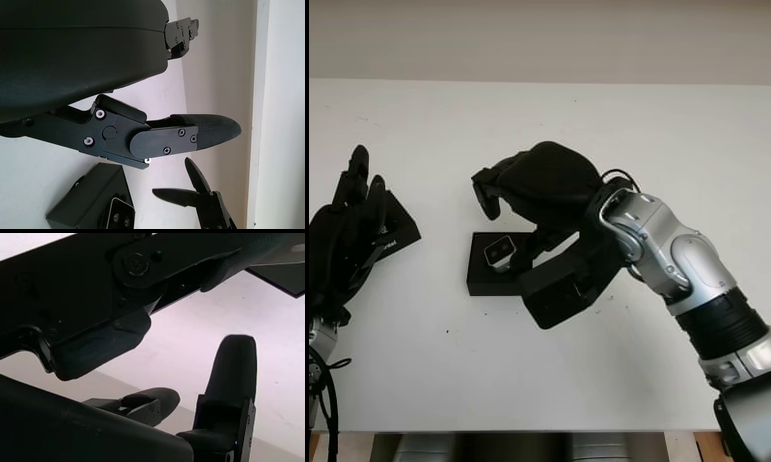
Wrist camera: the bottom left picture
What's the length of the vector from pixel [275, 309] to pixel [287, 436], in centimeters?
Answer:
~46 centimeters
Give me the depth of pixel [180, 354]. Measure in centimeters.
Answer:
~48 centimeters
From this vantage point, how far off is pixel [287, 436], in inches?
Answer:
~27 inches
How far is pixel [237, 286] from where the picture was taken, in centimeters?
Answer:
~29 centimeters
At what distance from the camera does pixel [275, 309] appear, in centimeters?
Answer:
~30 centimeters
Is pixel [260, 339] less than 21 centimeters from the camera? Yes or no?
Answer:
no
